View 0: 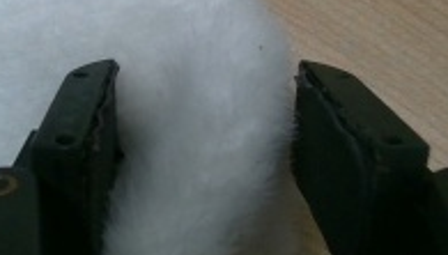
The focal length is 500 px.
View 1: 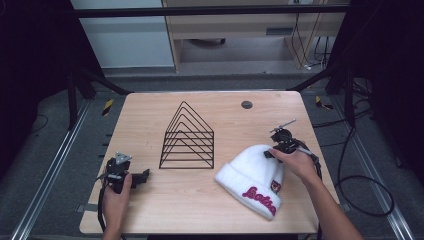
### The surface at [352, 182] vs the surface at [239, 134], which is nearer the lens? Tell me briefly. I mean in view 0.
That's the surface at [352, 182].

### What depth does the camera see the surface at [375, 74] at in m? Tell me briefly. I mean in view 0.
It's about 0.124m away.

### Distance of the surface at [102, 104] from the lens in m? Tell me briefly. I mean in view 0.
The camera is 0.082m from the surface at [102, 104].

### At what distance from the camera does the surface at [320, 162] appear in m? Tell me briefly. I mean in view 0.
I'd estimate 0.087m.

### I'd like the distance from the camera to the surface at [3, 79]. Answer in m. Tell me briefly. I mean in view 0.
0.100m, roughly.

